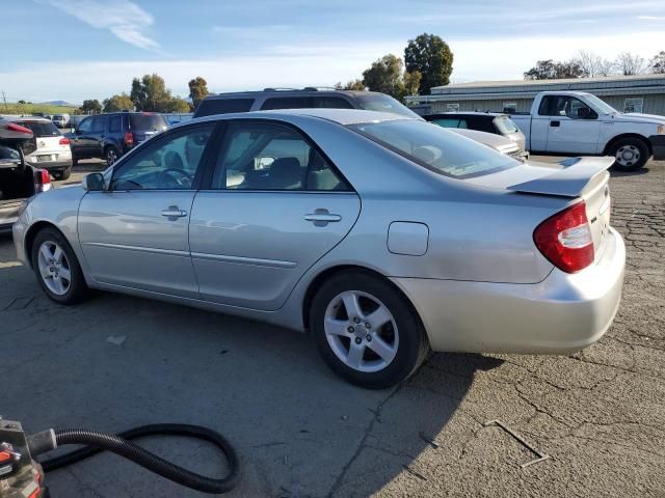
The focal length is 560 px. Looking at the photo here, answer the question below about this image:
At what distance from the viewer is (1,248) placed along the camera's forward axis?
7.03 metres

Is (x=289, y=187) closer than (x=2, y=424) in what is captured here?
No

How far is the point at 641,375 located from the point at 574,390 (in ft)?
1.58

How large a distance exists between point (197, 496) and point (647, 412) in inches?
91.5

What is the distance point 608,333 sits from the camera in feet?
12.9

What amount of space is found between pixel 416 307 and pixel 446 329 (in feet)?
0.64

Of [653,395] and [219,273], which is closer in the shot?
[653,395]

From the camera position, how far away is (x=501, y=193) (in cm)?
285

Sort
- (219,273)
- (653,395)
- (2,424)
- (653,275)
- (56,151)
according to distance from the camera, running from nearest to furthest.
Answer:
(2,424) → (653,395) → (219,273) → (653,275) → (56,151)

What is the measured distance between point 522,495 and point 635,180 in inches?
437

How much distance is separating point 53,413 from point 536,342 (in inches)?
104

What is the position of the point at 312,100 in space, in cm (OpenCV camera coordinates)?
(-31, -231, 864)

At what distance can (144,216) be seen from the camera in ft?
13.2

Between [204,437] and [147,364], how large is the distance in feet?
3.43

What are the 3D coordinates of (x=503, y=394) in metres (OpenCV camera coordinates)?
(0.98, 0.84, 3.19)

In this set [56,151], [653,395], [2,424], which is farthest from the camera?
[56,151]

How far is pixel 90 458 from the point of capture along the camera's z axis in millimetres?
2721

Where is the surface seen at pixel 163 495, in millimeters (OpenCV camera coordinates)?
(-743, 1086, 2455)

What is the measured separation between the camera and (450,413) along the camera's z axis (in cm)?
301

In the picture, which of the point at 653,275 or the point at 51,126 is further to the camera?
the point at 51,126

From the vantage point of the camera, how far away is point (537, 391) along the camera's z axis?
3.21 m

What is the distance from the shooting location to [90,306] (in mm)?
4781

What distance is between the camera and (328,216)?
3186 mm
